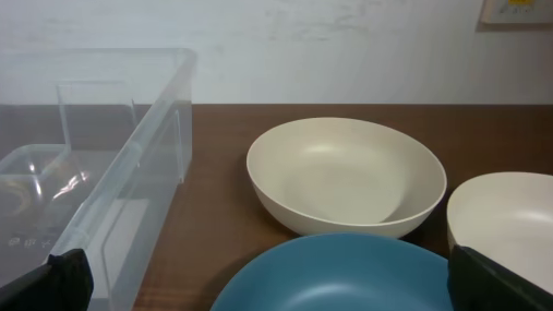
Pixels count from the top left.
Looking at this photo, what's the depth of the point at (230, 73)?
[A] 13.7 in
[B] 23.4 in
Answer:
B
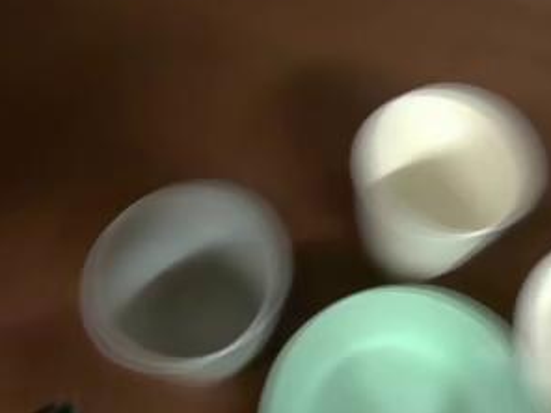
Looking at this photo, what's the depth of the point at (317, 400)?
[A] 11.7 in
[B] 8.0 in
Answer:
A
